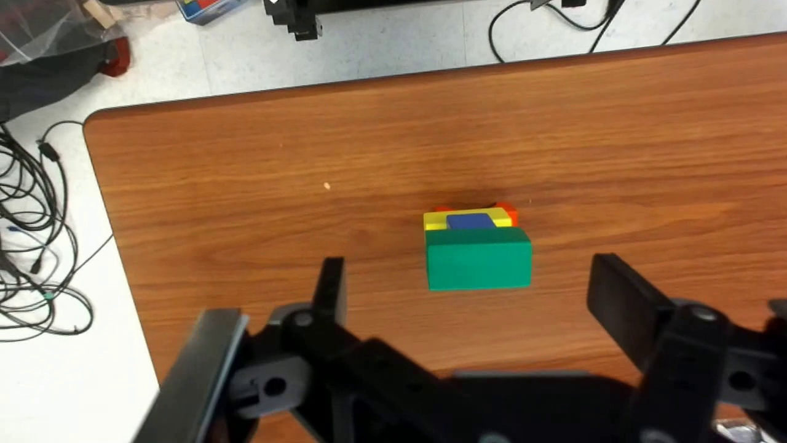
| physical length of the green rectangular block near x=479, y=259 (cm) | 6.1 |
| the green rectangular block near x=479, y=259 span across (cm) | 3.7 |
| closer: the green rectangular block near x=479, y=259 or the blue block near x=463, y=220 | green rectangular block |
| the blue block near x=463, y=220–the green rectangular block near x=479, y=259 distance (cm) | 5.4 |
